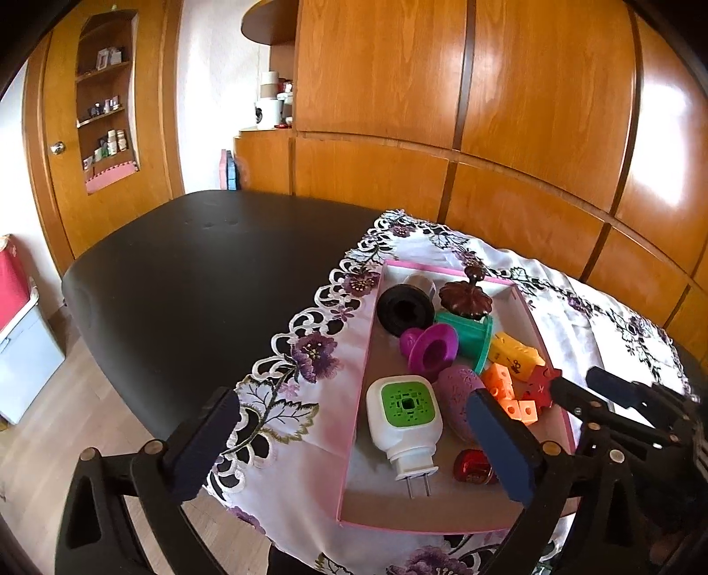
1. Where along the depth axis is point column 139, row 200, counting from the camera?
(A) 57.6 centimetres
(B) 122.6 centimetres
(B) 122.6 centimetres
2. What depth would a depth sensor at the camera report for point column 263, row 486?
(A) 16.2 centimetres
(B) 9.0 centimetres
(A) 16.2 centimetres
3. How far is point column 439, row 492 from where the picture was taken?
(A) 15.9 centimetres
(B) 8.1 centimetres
(A) 15.9 centimetres
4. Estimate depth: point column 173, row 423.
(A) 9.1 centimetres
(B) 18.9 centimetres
(B) 18.9 centimetres
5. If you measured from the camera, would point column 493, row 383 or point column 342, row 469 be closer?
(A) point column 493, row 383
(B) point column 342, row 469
(B) point column 342, row 469
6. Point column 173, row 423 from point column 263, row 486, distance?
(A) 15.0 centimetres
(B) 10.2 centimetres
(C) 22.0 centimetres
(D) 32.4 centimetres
(B) 10.2 centimetres
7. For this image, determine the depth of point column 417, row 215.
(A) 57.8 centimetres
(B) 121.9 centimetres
(A) 57.8 centimetres
